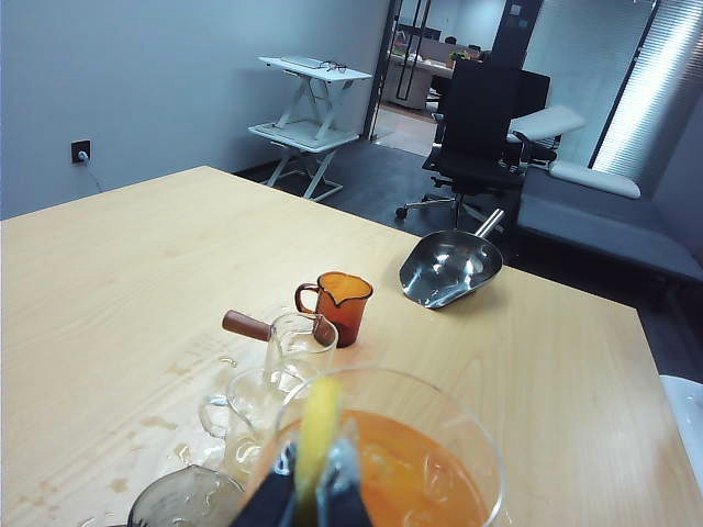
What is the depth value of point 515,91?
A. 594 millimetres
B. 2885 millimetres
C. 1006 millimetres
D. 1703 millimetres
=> B.
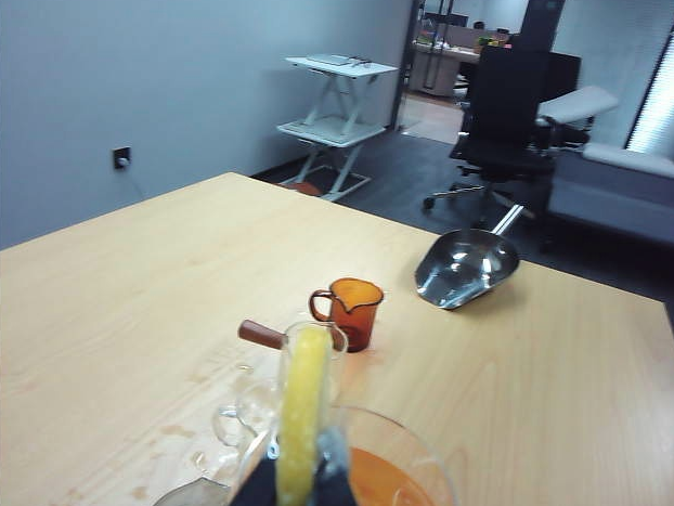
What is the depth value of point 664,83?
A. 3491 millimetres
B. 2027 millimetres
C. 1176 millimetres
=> A.
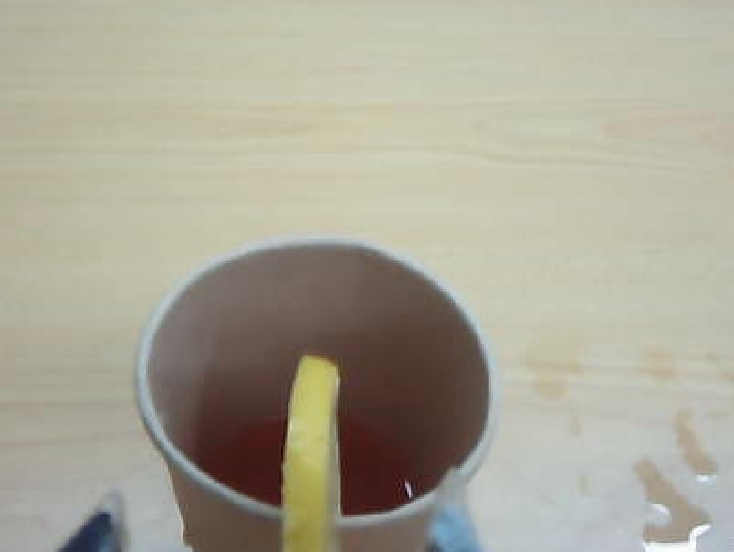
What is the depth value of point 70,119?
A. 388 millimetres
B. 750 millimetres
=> A.
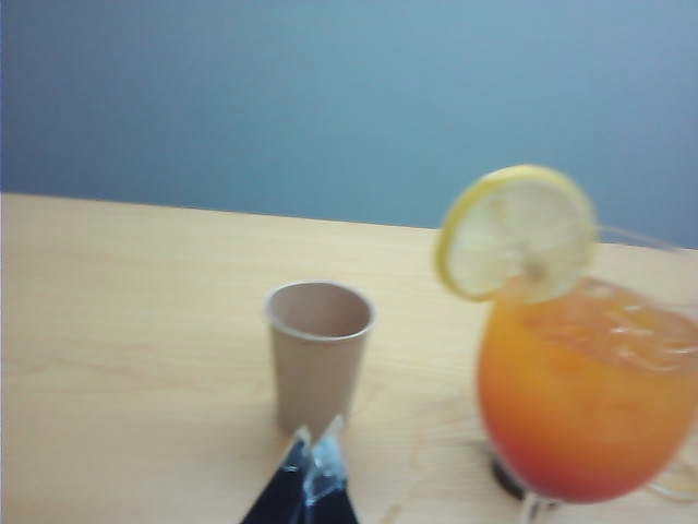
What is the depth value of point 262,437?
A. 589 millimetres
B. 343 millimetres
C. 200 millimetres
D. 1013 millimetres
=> B.
